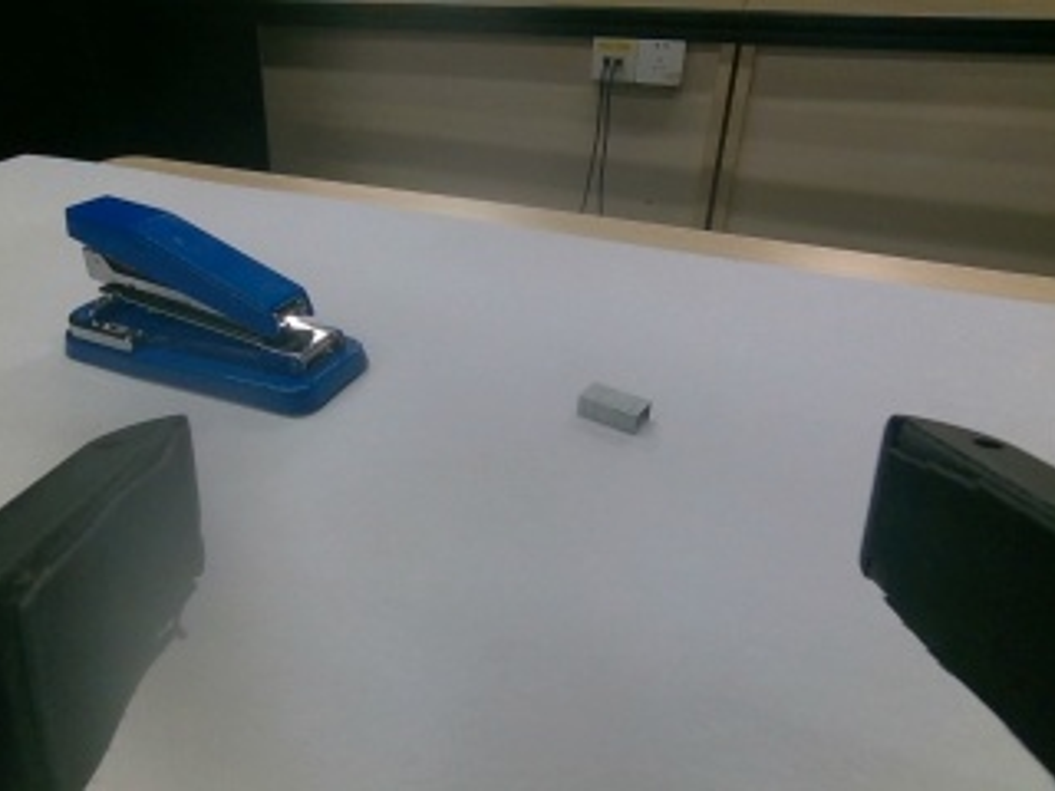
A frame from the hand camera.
If this photo were flipped horizontally, left to right, would the small staple block at (611,407) be on the right or left side of the blue stapler? left
From which side should air be blown at the blue stapler to move it away from the photo's middle, right or left? right
